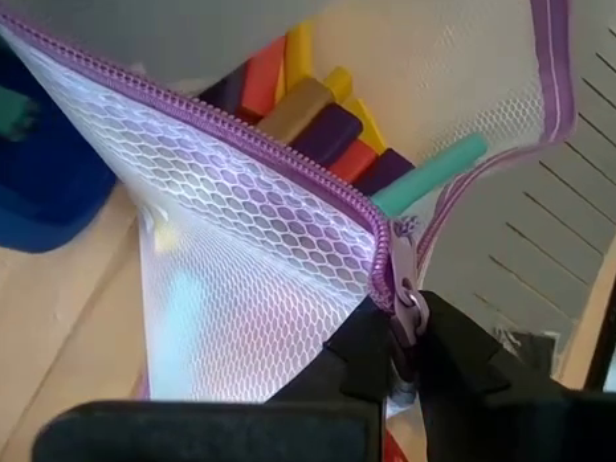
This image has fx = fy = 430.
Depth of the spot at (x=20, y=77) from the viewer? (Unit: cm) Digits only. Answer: 26.6
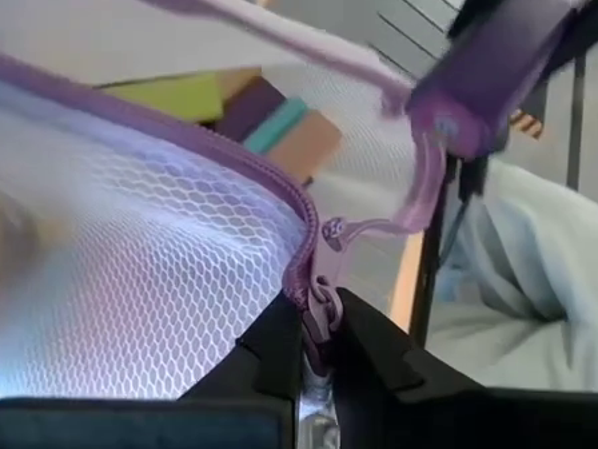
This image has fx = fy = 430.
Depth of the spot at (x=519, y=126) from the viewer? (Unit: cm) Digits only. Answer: 184.2
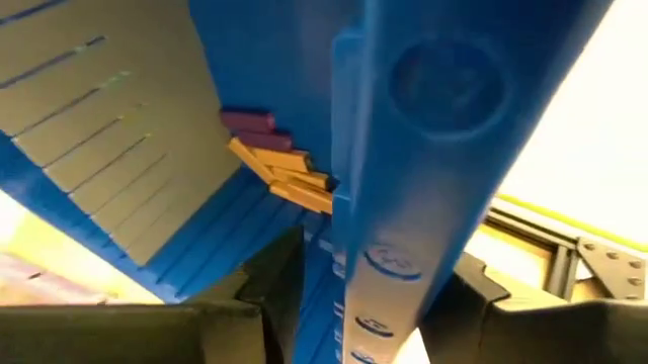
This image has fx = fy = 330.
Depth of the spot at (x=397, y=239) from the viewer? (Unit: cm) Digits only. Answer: 6.3
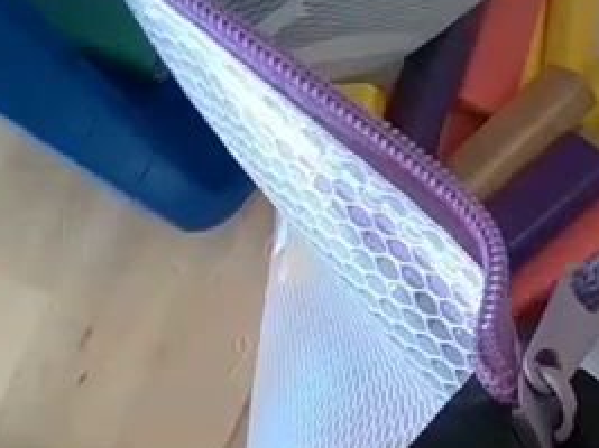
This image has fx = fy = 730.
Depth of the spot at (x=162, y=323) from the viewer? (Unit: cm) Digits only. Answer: 30.6
